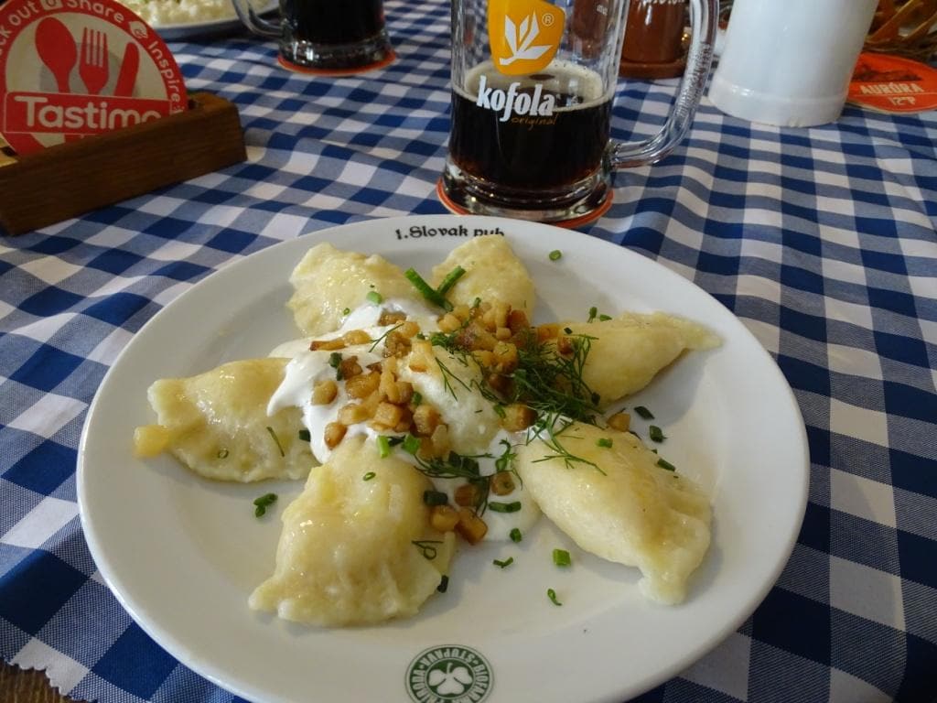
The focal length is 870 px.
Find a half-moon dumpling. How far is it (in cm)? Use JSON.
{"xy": [357, 544], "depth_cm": 29.8}
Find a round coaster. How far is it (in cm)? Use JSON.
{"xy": [557, 223], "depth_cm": 47.1}
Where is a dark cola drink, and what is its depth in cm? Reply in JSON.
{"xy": [530, 126], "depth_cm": 42.2}
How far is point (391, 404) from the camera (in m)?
0.327
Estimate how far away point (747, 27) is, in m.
0.546
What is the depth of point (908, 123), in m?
0.596
